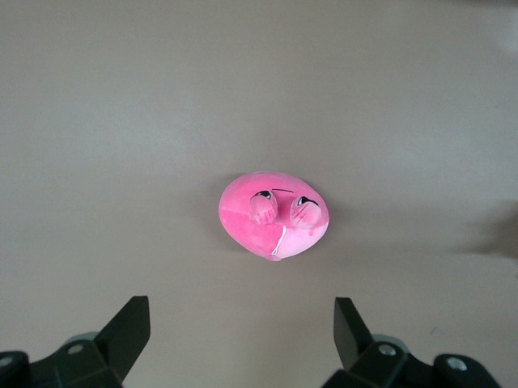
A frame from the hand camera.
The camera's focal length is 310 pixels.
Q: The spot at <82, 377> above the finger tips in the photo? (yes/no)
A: No
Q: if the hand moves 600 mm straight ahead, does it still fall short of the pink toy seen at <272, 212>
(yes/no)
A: No
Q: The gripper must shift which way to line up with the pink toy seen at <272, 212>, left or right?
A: Right
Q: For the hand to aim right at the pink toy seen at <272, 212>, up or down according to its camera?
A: Up
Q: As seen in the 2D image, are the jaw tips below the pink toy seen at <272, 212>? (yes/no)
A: Yes
